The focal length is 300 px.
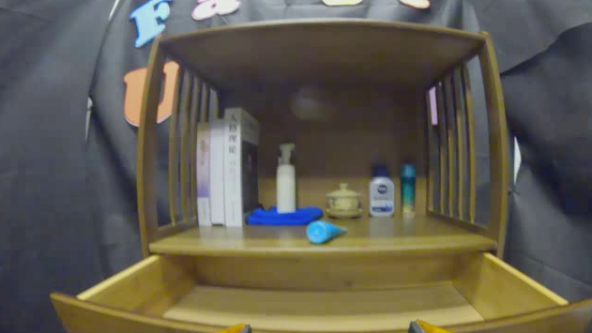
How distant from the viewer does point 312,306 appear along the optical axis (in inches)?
16.46

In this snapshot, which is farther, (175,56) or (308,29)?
(175,56)

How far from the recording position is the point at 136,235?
1.072 meters

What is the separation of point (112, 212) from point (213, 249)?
905 millimetres

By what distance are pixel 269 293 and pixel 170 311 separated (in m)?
0.177

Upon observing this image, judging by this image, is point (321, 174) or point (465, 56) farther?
point (321, 174)

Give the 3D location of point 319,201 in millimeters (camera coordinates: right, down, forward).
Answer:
(58, 99, 747)

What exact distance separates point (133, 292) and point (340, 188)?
521mm

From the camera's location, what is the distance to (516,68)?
0.854m

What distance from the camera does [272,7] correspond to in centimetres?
110.7

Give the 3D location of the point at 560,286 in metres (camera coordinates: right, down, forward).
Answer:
(0.810, 0.392, 0.581)

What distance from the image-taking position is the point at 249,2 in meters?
1.105

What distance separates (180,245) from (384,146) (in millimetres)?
546

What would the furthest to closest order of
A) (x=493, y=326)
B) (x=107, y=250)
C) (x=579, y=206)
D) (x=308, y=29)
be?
(x=107, y=250), (x=579, y=206), (x=308, y=29), (x=493, y=326)

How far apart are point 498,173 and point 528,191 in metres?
0.703

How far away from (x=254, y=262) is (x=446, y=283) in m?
0.345

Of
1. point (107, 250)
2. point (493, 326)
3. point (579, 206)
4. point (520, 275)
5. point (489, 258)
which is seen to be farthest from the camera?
point (107, 250)

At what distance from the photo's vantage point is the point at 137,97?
1121mm

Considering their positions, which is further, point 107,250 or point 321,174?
point 107,250

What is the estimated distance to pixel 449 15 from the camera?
98.5cm

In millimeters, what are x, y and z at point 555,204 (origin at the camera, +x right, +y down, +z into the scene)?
(826, 105, 693)

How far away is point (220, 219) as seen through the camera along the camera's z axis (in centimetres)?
60.4

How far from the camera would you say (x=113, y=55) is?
1111 mm
